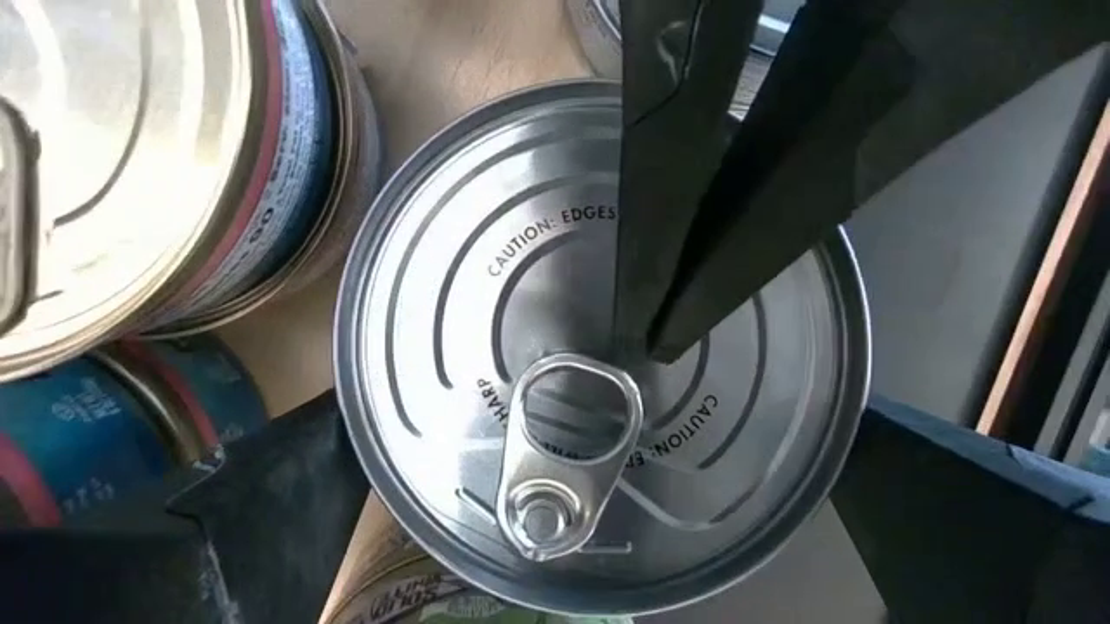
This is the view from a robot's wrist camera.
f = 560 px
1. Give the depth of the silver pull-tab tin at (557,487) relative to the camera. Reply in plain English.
Depth: 3.3 inches.
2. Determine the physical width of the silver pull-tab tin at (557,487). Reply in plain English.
Looks like 0.7 inches.
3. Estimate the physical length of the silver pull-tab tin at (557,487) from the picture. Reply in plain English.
around 1.2 inches
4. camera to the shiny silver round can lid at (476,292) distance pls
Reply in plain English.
Around 3.6 inches.
